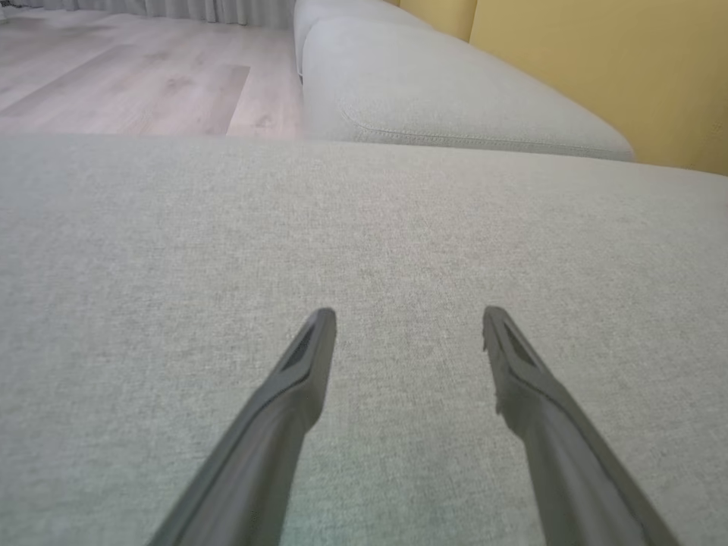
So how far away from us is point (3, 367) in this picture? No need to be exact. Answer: 14cm.
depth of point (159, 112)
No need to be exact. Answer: 140cm.
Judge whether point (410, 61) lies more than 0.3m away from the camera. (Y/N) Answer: Y.
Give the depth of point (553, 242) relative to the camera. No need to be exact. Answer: 23cm.
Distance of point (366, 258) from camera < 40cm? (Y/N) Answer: Y.
